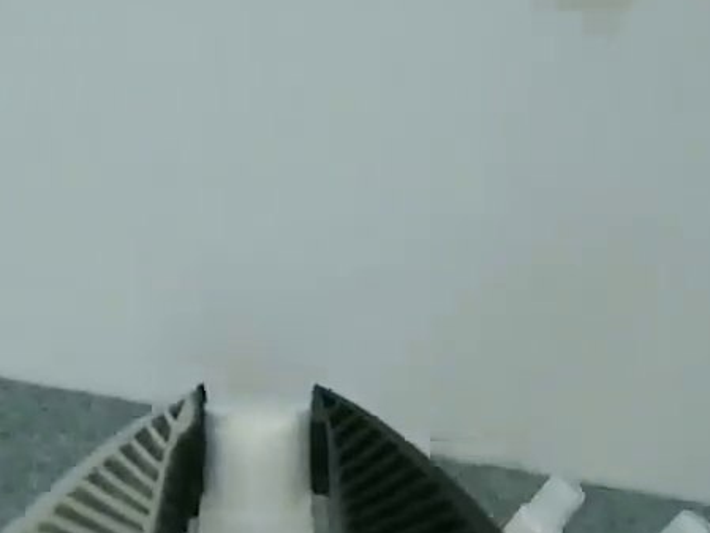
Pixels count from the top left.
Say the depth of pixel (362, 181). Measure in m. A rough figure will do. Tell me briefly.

It's about 0.46m away.

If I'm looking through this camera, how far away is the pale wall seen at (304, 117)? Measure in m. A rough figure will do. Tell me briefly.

Around 0.44m.

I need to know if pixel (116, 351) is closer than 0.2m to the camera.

No

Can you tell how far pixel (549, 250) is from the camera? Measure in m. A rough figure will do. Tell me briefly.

That's 0.51m.

